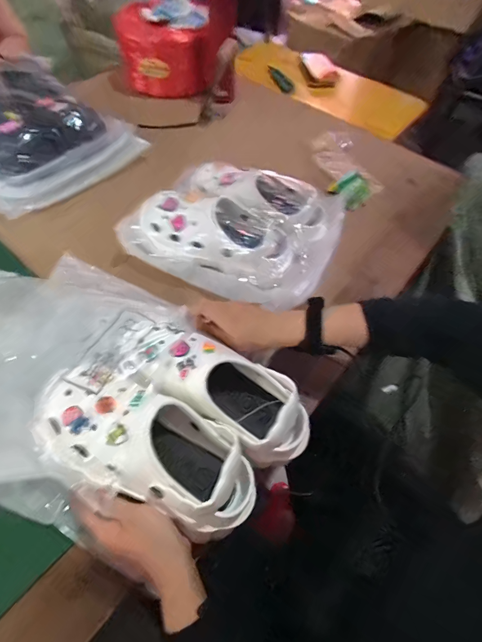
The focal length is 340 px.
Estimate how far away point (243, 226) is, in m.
0.533
